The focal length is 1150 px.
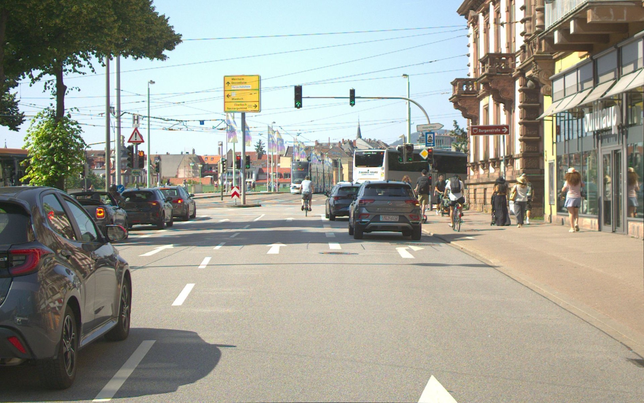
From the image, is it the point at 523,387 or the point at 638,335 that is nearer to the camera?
the point at 523,387

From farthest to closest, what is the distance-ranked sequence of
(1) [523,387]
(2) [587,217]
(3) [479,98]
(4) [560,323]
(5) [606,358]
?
1. (3) [479,98]
2. (2) [587,217]
3. (4) [560,323]
4. (5) [606,358]
5. (1) [523,387]

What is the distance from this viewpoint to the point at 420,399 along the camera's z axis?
8013 millimetres

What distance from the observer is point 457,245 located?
2690cm

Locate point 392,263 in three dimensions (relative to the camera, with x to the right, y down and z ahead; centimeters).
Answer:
(131, 118, 2079)

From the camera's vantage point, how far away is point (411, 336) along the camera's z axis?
11.3m

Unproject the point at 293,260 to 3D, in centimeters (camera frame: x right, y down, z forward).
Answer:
(-49, 115, 2107)

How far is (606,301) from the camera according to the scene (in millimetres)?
14779

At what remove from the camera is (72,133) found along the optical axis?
3933 centimetres

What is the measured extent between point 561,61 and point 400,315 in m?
25.9

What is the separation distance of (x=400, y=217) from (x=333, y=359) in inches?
782

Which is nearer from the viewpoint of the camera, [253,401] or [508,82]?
[253,401]

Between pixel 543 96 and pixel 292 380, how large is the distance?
35781 millimetres

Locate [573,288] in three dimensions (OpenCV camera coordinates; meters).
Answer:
(3.61, 1.29, 16.34)

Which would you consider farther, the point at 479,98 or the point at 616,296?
the point at 479,98

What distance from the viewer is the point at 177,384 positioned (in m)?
8.61

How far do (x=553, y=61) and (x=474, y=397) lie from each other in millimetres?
30241

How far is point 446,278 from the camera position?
17806mm

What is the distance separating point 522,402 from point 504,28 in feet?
143

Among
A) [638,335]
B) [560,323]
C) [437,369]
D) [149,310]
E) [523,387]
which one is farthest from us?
[149,310]

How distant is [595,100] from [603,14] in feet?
13.1

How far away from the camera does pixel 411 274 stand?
60.0 ft

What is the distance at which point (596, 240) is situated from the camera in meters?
26.6
